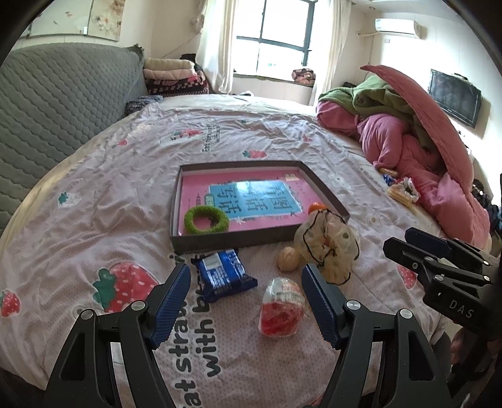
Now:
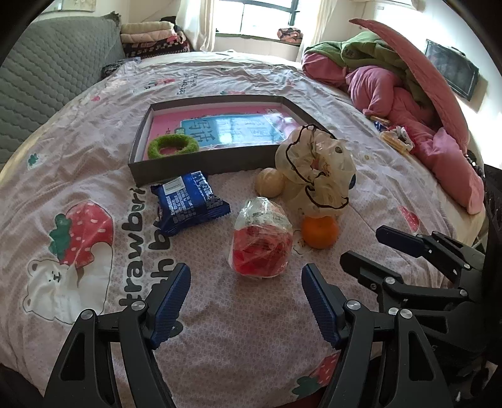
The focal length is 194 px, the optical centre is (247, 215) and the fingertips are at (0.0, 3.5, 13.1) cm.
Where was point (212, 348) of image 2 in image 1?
[241, 384]
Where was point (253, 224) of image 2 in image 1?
[277, 301]
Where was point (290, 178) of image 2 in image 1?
[305, 257]
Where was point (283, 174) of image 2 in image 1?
[300, 253]
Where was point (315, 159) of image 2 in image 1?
[326, 239]
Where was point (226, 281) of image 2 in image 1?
[253, 337]
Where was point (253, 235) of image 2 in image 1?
[277, 309]
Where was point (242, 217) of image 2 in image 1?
[269, 294]
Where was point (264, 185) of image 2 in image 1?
[284, 262]
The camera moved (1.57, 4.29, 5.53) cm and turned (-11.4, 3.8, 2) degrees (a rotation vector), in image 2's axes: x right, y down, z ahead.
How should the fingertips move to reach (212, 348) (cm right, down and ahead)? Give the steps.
Match in image 1: (241, 384)
Lens distortion: too large to triangulate
Depth ≈ 12.0 cm
Right of the camera ≈ -2.7 cm
Down from the camera ≈ 10.1 cm
Offset = (right, down, depth) − fingertips = (-2.7, 10.1, 12.0) − (0.0, 3.5, 13.1) = (-2.7, 6.6, -1.1) cm
Between the fingers? no
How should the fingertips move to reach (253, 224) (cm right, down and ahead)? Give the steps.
Match in image 1: (277, 301)
Lens distortion: too large to triangulate
Depth ≈ 14.7 cm
Right of the camera = (x − centre x) × depth ÷ focal length = (253 − 247) × 14.7 ÷ 194 = 0.5 cm
Down from the camera = (y − centre y) × depth ÷ focal length = (224 − 215) × 14.7 ÷ 194 = 0.7 cm
Offset = (right, down, depth) − fingertips = (0.5, 0.7, 14.7) − (0.0, 3.5, 13.1) = (0.5, -2.8, 1.6) cm
Between the fingers? no
